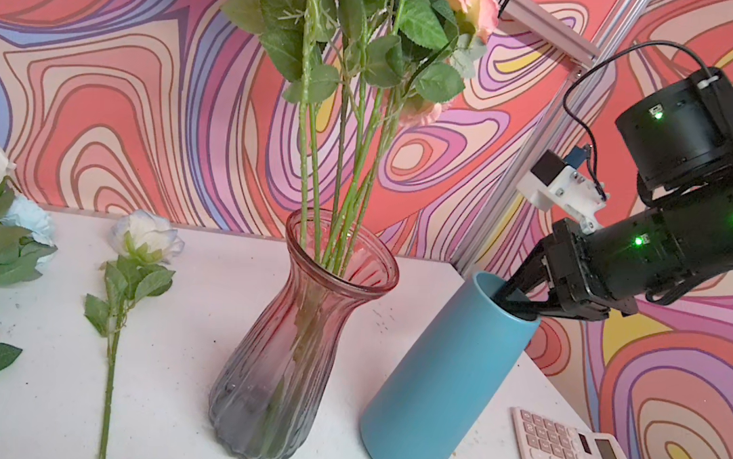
When you look at this photo, can you tell me which of the two, the spot at pixel (504,366) or the spot at pixel (601,156), is positioned farther away from the camera that took it?
Answer: the spot at pixel (601,156)
When you look at this photo, can you tell me which of the two, the spot at pixel (117,19) or the spot at pixel (679,251), is positioned farther away from the camera that took it?
Answer: the spot at pixel (117,19)
How far does the spot at pixel (451,85) lie from the point of view of this shot? Answer in centimetres.
Answer: approx. 38.3 cm
